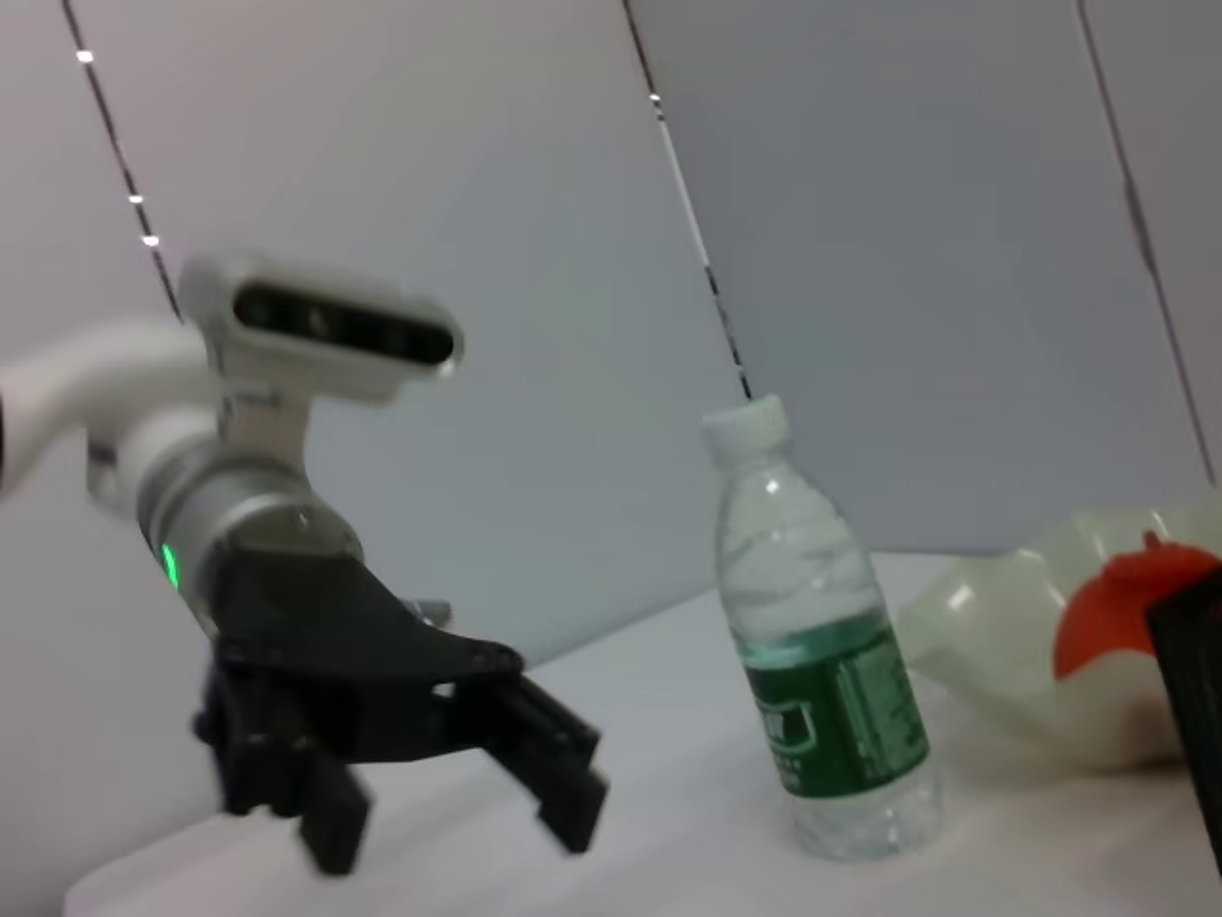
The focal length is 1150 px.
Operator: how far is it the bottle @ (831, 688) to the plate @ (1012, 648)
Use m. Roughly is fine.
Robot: 0.16 metres
